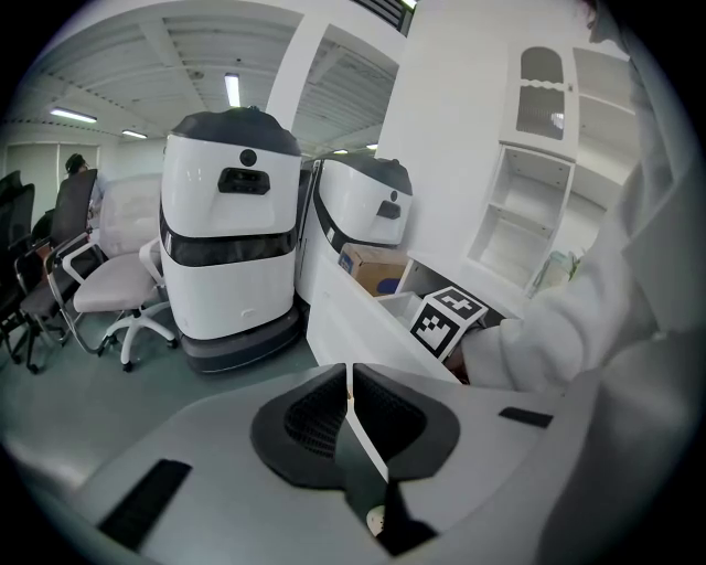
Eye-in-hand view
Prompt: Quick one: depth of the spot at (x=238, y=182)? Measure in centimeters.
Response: About 41.1 cm

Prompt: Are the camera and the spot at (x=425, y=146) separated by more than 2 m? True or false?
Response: False

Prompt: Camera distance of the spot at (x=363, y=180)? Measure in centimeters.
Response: About 65.7 cm

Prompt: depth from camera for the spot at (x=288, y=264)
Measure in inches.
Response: About 28.7 in

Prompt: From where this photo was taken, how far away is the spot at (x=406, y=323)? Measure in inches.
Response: About 19.0 in

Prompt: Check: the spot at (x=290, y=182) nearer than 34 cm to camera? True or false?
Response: False

